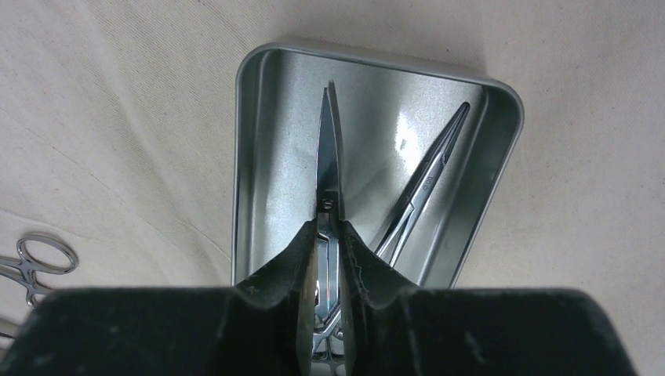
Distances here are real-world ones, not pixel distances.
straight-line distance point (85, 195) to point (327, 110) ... 0.120 m
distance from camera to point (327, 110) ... 0.128 m
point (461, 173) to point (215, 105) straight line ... 0.102 m
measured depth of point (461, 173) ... 0.138 m
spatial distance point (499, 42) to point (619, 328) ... 0.165 m
